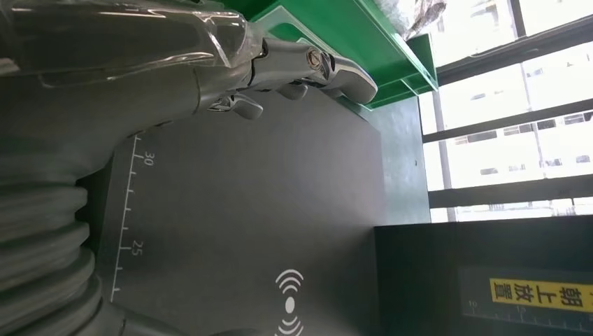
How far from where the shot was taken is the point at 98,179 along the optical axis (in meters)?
0.160
